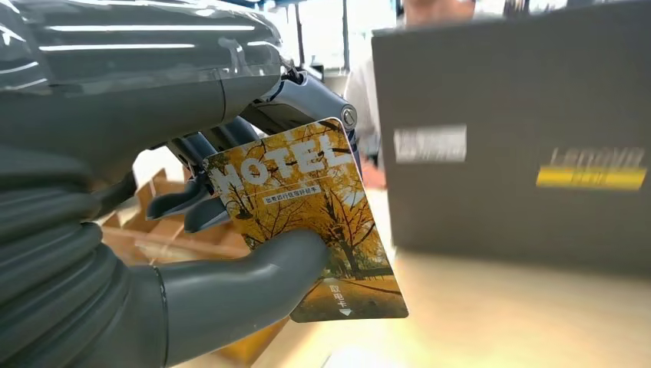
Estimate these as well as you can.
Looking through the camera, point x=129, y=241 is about 0.303 metres away.
